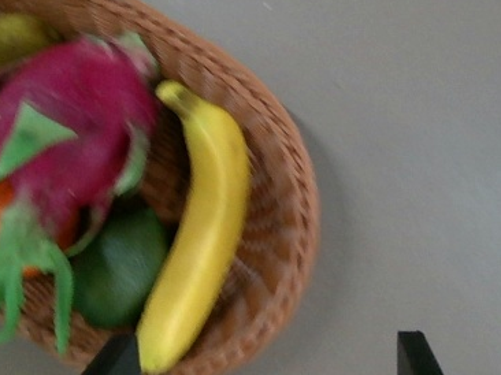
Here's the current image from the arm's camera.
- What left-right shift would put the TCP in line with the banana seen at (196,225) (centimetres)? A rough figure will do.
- 6 centimetres to the left
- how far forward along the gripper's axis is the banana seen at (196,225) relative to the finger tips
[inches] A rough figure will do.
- around 8 inches
